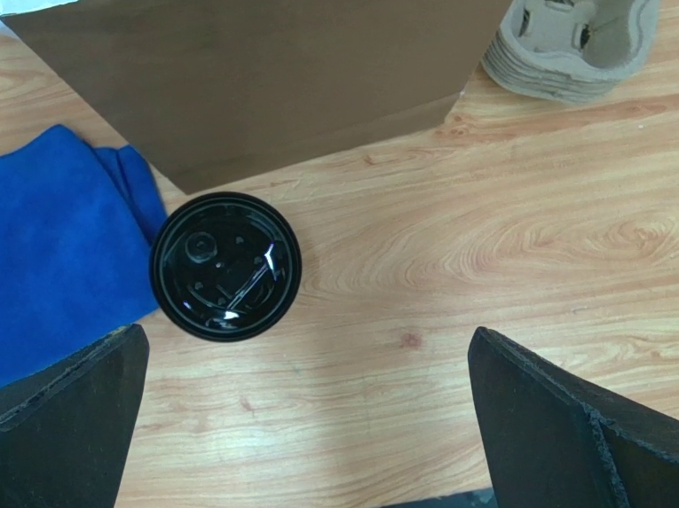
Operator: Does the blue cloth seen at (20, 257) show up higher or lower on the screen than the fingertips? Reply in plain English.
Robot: In the camera image, the blue cloth seen at (20, 257) appears higher than the fingertips.
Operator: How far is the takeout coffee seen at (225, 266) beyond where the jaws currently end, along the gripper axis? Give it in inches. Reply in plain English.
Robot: Along where the gripper points, the separation between its tips and the takeout coffee seen at (225, 266) is 5.8 inches.
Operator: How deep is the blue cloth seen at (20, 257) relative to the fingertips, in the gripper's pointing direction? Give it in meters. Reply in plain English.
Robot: To be level with the blue cloth seen at (20, 257), the gripper must still advance 0.183 meters.
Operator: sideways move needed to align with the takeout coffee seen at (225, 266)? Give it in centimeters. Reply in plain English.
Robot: The arm's lateral step to align the jaws with the takeout coffee seen at (225, 266) is 5.3 centimeters to the left.
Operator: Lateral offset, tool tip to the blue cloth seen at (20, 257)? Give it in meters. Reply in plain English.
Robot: In the left-right direction, the blue cloth seen at (20, 257) is displaced from the claw by 0.205 meters to the left.
